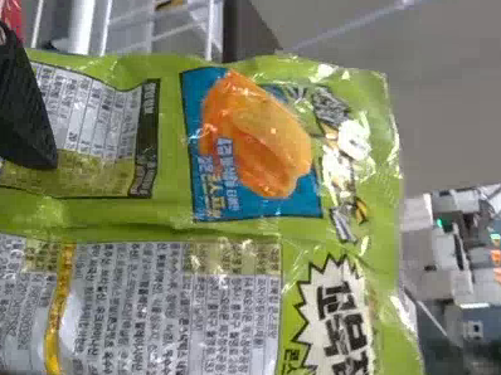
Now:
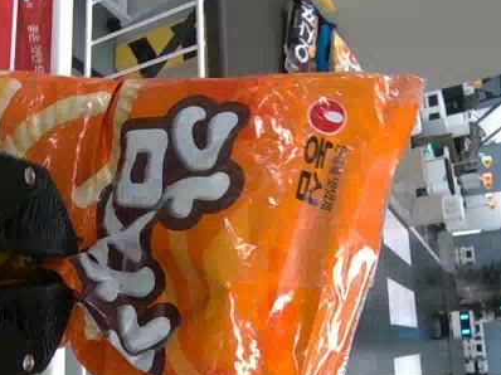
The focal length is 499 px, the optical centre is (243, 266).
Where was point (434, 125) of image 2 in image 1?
[444, 201]
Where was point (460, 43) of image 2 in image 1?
[474, 150]
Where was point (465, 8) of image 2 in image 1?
[480, 120]
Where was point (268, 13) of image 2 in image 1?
hidden
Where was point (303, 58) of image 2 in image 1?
hidden
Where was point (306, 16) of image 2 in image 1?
hidden
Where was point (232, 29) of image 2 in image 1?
hidden
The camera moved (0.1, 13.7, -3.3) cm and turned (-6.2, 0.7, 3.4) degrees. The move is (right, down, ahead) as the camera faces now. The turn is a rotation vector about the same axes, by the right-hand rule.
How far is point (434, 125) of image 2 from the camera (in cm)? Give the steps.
Same point in image 1: (444, 201)
Lens distortion: small
Without the rotation = (444, 201) rotated by (6.2, -0.7, -3.4) degrees = (435, 134)
Shift in y = 134 − 125 = 9 px, too small to triangulate
Depth ≈ 760.1 cm
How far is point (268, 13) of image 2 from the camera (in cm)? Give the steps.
Same point in image 1: hidden, so can't triangulate
Depth ≈ 113.0 cm
